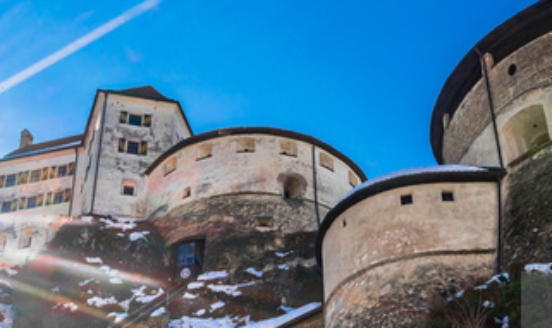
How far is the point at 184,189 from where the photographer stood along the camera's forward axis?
3832cm

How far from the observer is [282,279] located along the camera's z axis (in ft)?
102

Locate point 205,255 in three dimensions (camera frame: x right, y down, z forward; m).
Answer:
(-2.76, 3.54, 34.12)

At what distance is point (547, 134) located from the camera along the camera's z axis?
86.3ft

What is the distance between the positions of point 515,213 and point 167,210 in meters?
18.9

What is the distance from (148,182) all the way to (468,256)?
22.4 metres

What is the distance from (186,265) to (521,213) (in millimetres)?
15546

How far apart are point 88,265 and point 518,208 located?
17618 mm

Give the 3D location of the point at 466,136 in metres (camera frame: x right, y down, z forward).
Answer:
(6.11, -0.89, 28.07)

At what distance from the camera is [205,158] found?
127 feet

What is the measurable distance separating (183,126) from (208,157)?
11055 mm

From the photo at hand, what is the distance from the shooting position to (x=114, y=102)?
1852 inches

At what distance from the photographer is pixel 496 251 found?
2234 cm

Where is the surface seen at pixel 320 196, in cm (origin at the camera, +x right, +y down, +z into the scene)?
(191, 139, 3764)

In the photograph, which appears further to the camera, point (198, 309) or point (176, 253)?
point (176, 253)

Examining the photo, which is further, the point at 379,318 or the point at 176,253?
the point at 176,253

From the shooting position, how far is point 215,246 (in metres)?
34.4

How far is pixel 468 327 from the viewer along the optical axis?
19250mm

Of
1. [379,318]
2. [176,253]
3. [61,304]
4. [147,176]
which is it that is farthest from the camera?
[147,176]

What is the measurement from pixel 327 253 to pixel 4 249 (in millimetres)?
27163

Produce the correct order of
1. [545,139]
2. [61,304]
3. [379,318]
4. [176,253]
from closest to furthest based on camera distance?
1. [379,318]
2. [545,139]
3. [61,304]
4. [176,253]

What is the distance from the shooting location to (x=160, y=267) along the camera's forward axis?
3428 centimetres
